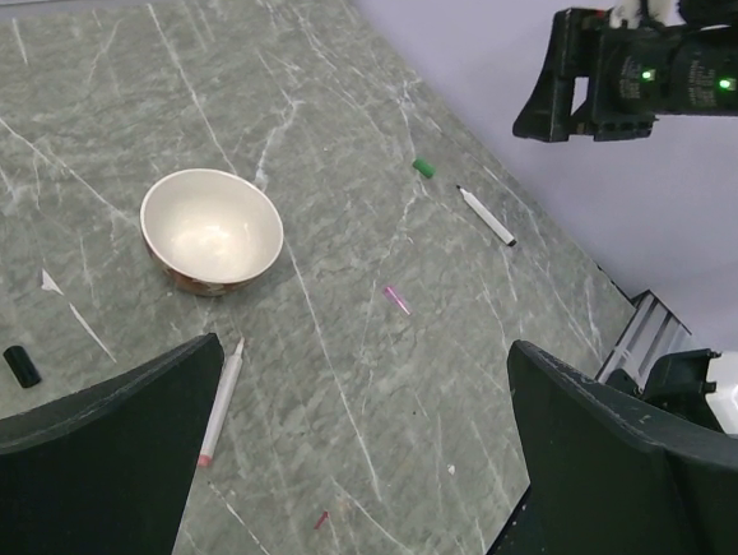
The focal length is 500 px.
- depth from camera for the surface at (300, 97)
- Approx. 647 millimeters.
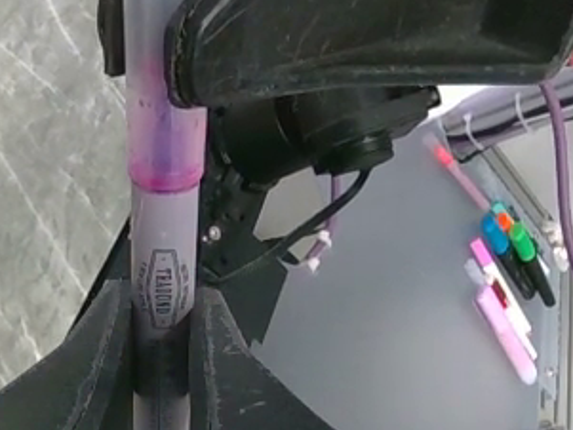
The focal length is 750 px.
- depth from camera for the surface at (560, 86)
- Approx. 746 millimeters.
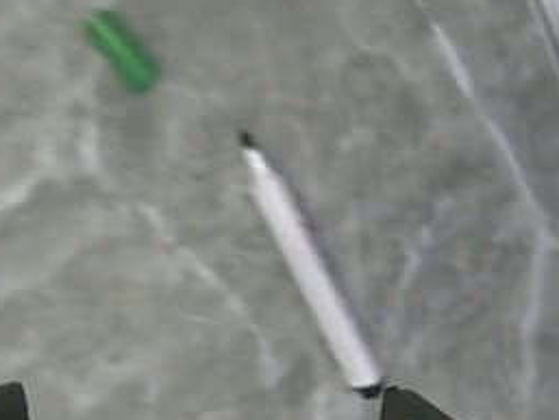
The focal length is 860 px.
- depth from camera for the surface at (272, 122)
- Approx. 327 millimeters.
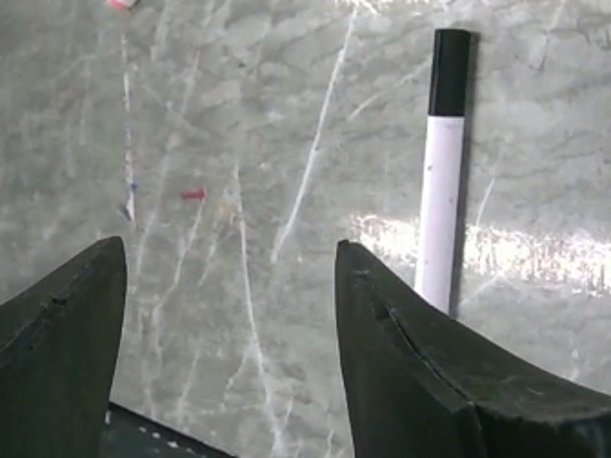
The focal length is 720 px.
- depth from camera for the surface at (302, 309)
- Approx. 319 millimeters.
